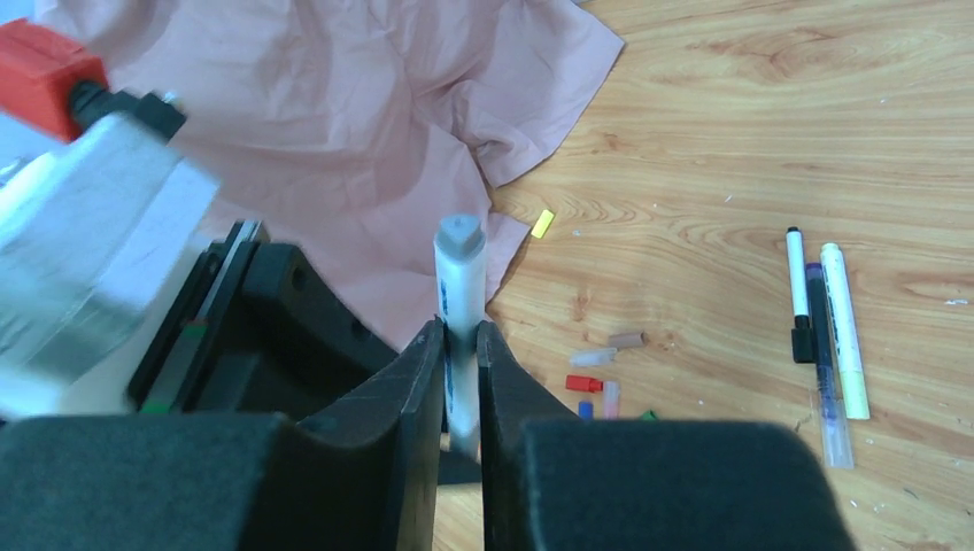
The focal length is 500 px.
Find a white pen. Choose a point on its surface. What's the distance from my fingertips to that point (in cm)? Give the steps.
Where the fingertips would meet: pixel (462, 337), depth ≈ 14.9 cm
White pen: pixel (833, 263), depth ≈ 34.9 cm
Forward = object depth - fingertip depth = 34.9 - 14.9 = 20.0 cm
Right of the fingertips ≈ 25.6 cm
Down from the fingertips ≈ -2.6 cm
Distance = √(forward² + right² + down²) = √(20.0² + 25.6² + (-2.6)²) = 32.6 cm
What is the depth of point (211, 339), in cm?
13.1
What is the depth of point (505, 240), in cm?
54.3
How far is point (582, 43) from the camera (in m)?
0.576
